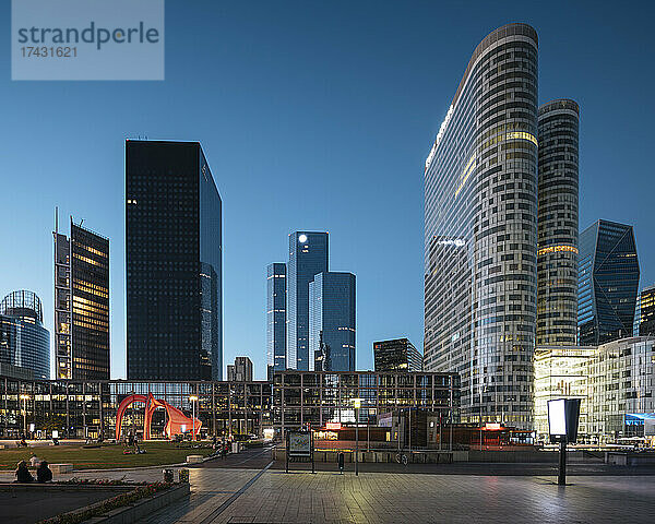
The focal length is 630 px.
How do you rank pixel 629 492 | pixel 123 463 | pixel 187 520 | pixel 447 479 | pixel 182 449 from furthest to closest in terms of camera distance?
pixel 182 449 > pixel 123 463 > pixel 447 479 > pixel 629 492 > pixel 187 520

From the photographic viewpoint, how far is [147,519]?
22.7 meters

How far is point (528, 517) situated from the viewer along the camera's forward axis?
24422 millimetres

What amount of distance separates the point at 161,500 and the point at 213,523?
4.00 meters

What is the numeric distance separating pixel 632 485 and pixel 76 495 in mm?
31623

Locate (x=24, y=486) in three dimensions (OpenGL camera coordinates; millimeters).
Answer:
(-13636, -10098, -28516)

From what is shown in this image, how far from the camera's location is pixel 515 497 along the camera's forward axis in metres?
31.1

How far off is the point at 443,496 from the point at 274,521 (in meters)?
11.5

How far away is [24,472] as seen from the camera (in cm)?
3053

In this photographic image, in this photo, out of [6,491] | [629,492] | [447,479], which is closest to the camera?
[6,491]

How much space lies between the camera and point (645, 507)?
91.9 ft

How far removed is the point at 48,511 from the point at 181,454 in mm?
45497

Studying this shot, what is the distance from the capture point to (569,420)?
39750mm

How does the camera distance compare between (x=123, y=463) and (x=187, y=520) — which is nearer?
(x=187, y=520)

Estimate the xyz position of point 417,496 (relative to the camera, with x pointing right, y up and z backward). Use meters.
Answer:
(4.39, -11.40, -30.84)

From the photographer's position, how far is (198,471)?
150ft

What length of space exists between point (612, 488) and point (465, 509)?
583 inches

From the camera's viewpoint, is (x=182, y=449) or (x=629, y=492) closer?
(x=629, y=492)

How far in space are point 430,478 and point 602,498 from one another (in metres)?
11.8

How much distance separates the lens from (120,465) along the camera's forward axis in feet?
161

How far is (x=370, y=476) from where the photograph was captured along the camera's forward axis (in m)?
41.4

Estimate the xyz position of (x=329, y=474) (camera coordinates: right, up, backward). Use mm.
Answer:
(110, -14287, -42625)

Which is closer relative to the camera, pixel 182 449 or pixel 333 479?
pixel 333 479
